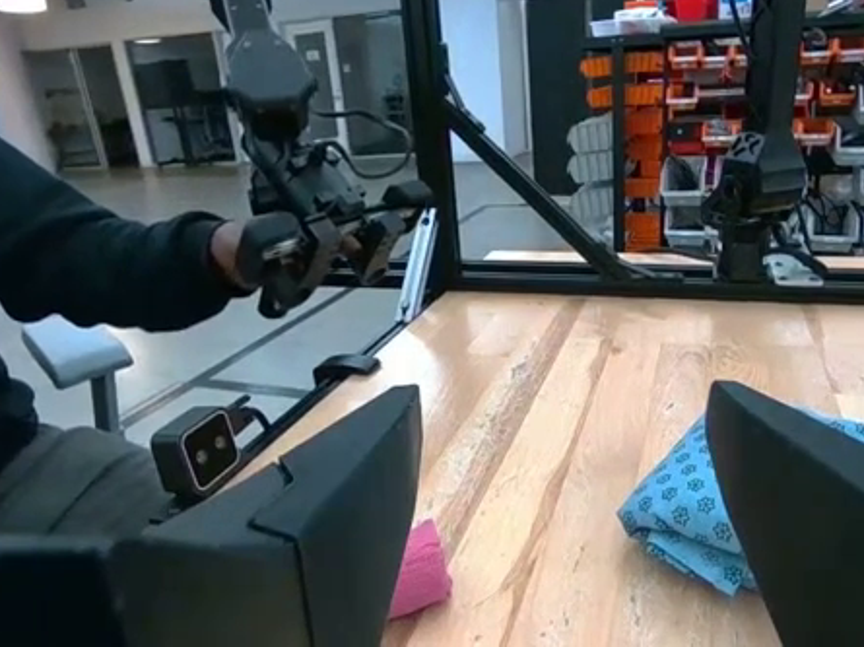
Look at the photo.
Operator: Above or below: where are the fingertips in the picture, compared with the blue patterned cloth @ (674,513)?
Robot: above
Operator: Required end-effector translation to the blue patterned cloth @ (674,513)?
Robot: 7.8 cm to the right, then 16.0 cm down, then 16.6 cm forward
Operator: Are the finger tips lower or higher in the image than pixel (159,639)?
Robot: higher
